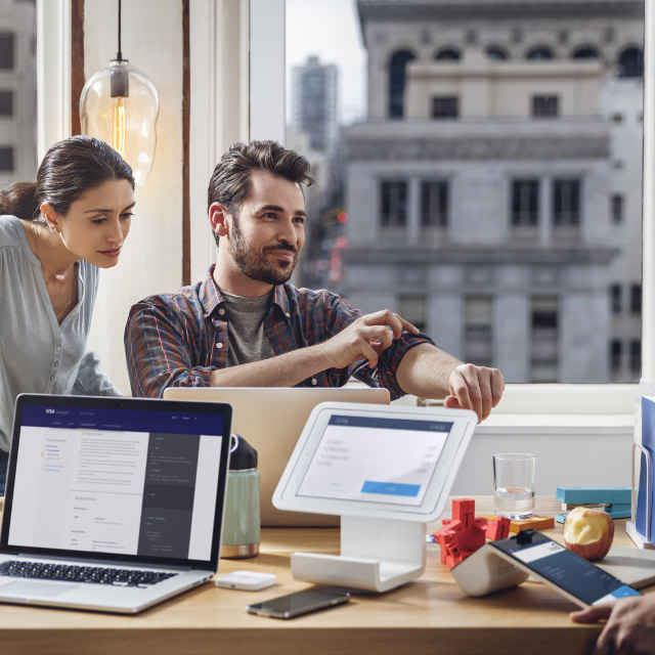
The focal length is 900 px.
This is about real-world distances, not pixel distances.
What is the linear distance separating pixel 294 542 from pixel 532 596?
0.40 meters

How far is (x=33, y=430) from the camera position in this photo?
129 cm

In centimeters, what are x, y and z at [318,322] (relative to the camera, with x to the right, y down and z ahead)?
(-2, -1, 226)

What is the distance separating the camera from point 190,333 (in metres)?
2.13

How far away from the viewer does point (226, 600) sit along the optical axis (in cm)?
112

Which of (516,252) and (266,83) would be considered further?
(516,252)

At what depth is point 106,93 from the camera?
8.20 feet

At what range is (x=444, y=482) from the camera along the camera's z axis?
3.76 ft

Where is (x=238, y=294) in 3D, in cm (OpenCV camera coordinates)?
(-22, -8, 221)

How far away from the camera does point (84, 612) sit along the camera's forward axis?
42.0 inches

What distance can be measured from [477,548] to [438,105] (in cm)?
578

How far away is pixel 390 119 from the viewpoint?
6.61m

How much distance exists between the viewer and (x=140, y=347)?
2.03 meters

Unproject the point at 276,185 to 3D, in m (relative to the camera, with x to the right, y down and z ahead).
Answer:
(-0.12, -0.35, 2.21)

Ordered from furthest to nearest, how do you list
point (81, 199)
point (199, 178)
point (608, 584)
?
point (199, 178) > point (81, 199) > point (608, 584)

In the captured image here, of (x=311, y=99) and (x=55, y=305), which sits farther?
(x=311, y=99)

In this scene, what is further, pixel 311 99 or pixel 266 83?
pixel 311 99

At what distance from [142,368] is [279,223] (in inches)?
19.6

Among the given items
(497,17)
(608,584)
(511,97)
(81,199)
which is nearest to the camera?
(608,584)

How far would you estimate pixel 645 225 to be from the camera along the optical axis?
2.88 meters

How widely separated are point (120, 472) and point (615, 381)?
7.34 feet

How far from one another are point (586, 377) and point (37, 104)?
203 centimetres

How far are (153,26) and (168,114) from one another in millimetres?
273
